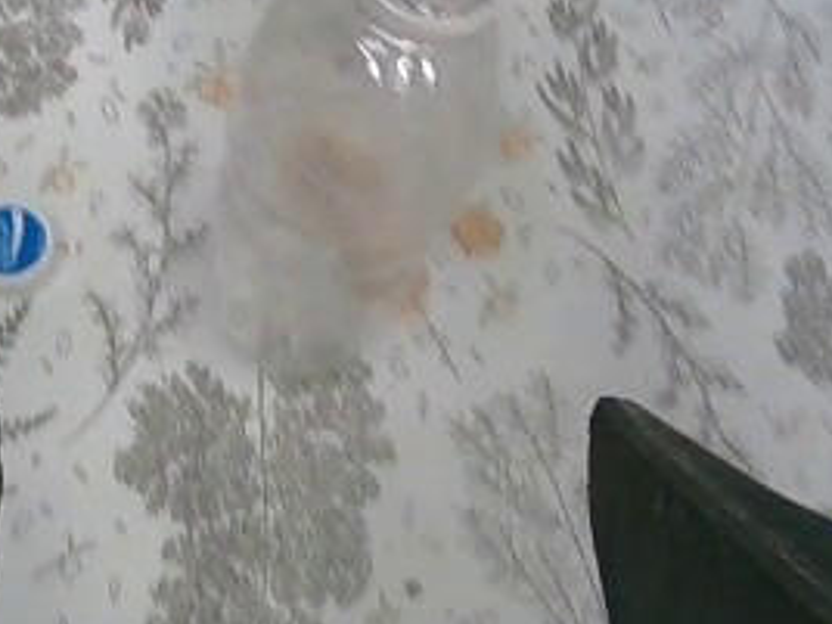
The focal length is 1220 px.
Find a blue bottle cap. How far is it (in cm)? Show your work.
Location: (7, 243)
Edge pixels: (9, 206), (9, 287)
Span in pixels = 287 − 206 = 81 px
True span ≈ 2.7 cm
Depth = focal length × true span / span in pixels = 1220 × 2.7 / 81 = 40.7 cm
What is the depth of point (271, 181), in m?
0.29
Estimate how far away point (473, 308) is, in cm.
42.5
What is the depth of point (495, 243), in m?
0.43
